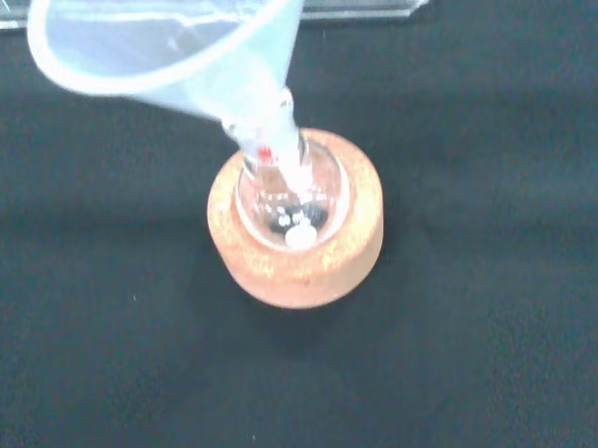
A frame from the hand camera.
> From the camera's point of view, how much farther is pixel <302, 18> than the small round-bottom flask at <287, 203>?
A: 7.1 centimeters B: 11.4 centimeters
B
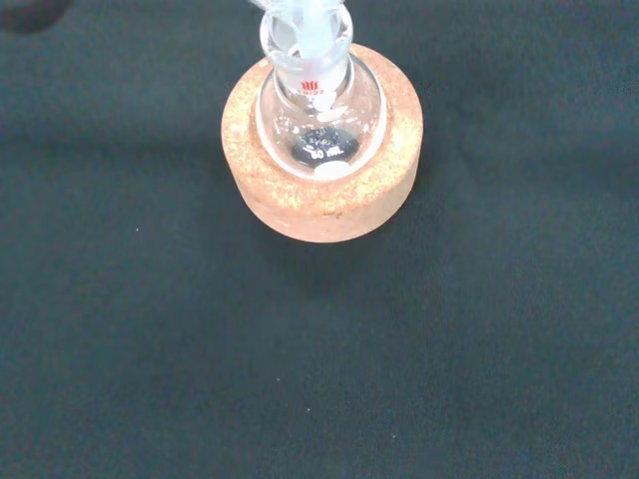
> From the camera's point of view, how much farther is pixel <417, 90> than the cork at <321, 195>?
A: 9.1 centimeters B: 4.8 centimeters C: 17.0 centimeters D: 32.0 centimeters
B
